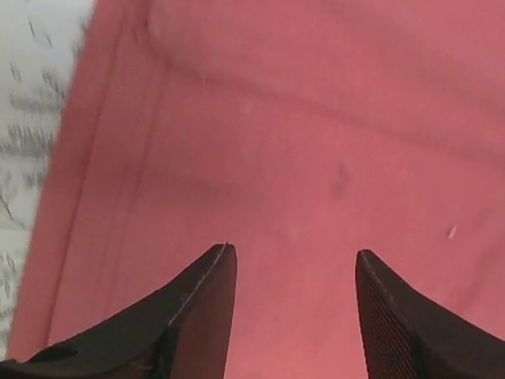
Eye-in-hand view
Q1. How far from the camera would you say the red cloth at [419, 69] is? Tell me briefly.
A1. About 22.4 cm from the camera.

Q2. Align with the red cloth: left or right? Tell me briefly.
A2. For the red cloth, it's right.

